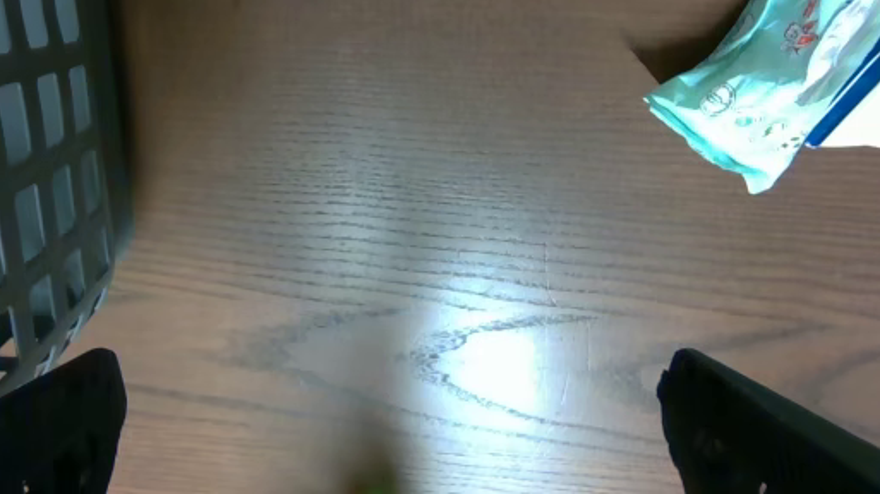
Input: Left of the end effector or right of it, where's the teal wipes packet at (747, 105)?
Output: I'd say right.
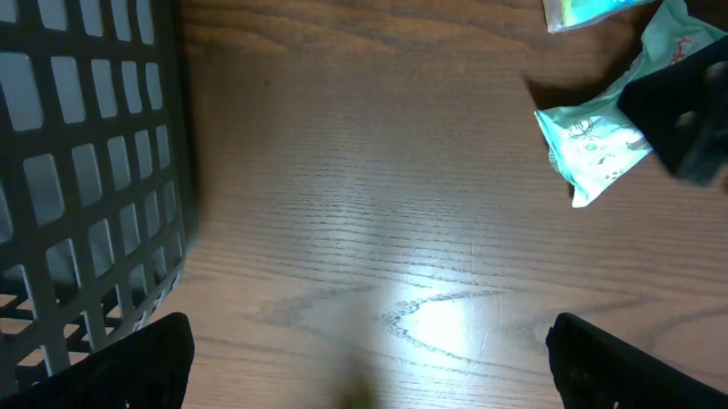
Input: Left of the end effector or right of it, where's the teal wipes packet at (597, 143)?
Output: I'd say right.
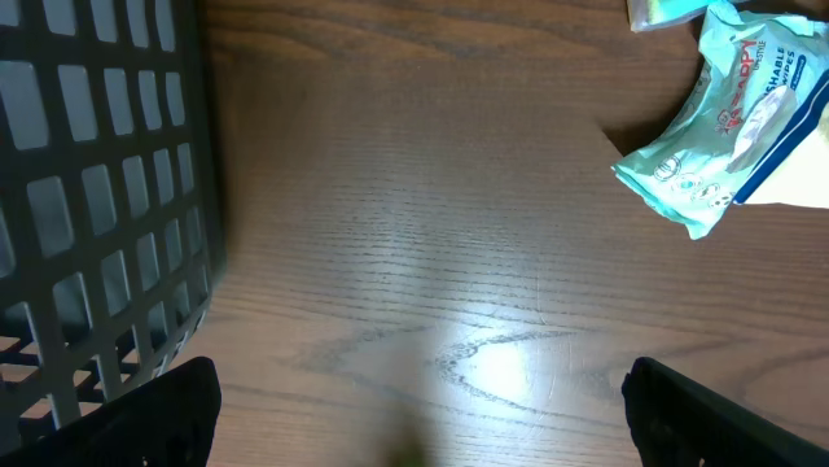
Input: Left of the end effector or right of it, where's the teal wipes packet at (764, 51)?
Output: I'd say right.
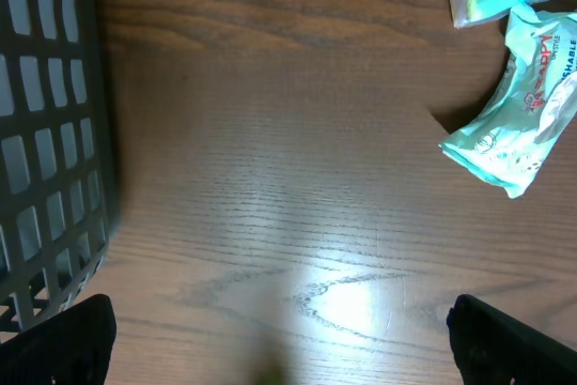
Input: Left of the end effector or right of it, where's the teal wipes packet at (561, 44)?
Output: I'd say right.
